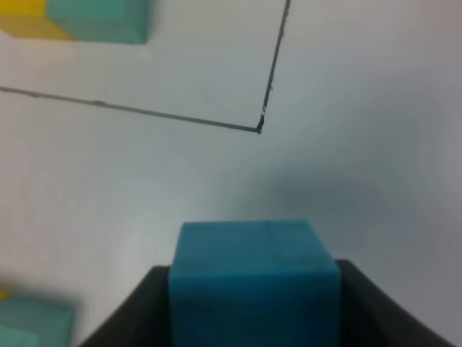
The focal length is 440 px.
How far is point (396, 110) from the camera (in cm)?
24.3
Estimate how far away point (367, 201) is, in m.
0.240
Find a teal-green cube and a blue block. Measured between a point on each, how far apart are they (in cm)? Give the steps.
Teal-green cube: at (97, 21), depth ≈ 21.9 cm
Blue block: at (253, 283), depth ≈ 10.1 cm
Difference in the image plane ≈ 12.3 cm
Depth difference = 21.9 - 10.1 = 11.8 cm
Distance = sqrt(difference in the image plane^2 + depth difference^2) = sqrt(12.3^2 + 11.8^2) = 17.0 cm
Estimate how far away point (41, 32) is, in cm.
24.3
